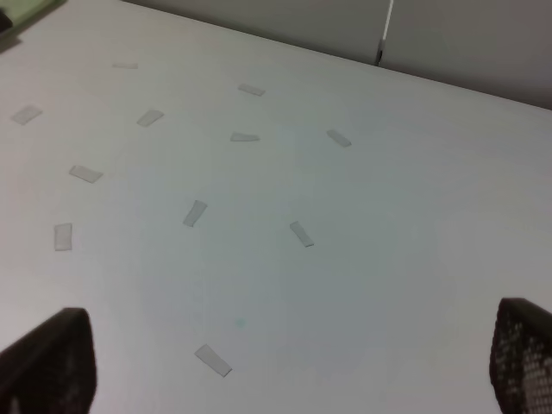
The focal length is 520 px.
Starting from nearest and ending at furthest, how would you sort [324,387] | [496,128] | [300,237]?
1. [324,387]
2. [300,237]
3. [496,128]

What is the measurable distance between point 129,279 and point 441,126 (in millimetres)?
390

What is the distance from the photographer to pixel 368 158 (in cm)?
57.0

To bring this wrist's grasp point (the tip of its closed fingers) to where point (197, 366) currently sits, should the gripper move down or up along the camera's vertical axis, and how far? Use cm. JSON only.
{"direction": "down", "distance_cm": 9.0}

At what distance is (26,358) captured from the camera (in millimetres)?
98

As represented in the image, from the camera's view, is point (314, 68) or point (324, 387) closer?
point (324, 387)

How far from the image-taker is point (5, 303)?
42.3 cm

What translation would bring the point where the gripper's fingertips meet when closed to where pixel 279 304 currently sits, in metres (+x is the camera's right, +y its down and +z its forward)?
(-0.001, 0.051, 0.318)

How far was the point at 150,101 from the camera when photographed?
2.015 ft

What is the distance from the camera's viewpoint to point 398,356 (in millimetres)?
413

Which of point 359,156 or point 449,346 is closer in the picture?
point 449,346

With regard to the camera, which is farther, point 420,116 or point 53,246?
point 420,116

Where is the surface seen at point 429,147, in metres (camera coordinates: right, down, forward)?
(0.169, -0.068, 0.588)

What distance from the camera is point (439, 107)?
0.64m

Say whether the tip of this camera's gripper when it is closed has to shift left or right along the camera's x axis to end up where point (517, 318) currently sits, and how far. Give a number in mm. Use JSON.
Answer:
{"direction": "right", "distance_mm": 50}

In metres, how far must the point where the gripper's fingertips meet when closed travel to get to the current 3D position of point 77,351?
0.05

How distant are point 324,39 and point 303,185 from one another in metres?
0.27

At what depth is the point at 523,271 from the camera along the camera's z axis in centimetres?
47.7

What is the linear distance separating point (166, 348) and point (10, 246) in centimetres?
17.4

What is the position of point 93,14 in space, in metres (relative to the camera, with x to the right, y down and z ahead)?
(-0.257, -0.270, 0.740)

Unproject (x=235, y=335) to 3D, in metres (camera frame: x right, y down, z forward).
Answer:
(-0.033, 0.101, 0.416)

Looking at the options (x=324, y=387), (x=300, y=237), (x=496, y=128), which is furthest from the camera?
(x=496, y=128)

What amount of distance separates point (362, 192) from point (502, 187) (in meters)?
0.15

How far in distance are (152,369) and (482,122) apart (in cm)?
46.3

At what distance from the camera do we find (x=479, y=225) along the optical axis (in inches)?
20.17

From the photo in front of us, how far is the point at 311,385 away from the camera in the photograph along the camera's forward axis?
393 mm

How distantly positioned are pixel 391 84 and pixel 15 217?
0.45m
